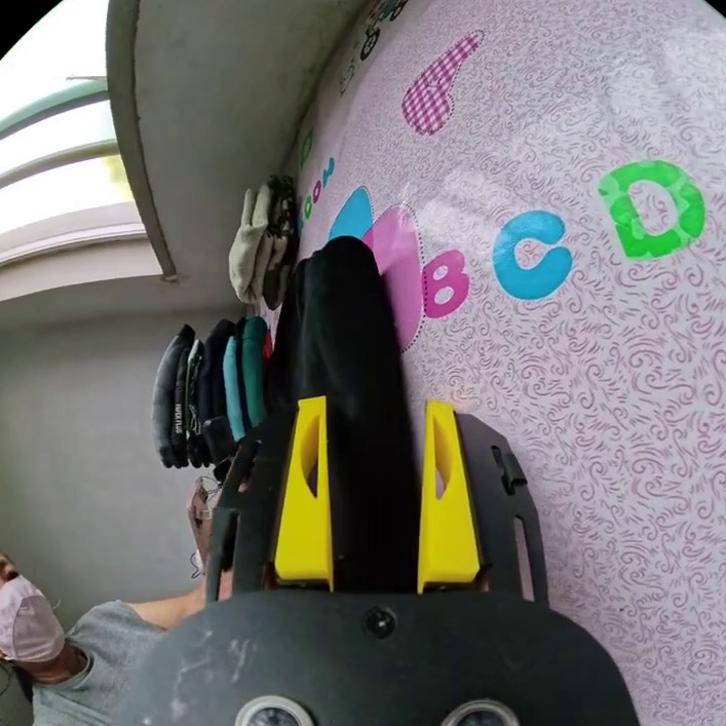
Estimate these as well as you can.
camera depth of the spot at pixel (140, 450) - 1.49 m
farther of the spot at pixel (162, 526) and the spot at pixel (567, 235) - the spot at pixel (162, 526)
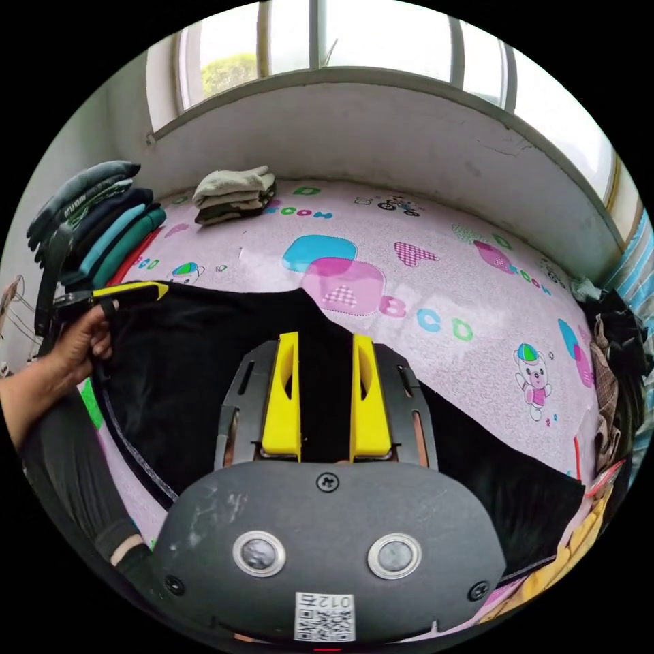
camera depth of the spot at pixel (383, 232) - 0.40 m
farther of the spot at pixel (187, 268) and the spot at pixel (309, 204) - the spot at pixel (309, 204)
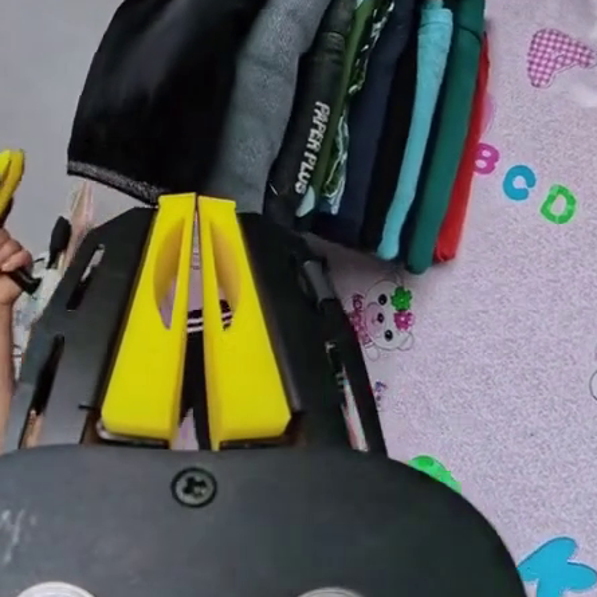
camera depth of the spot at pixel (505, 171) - 0.44 m
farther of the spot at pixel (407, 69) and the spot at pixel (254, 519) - the spot at pixel (407, 69)
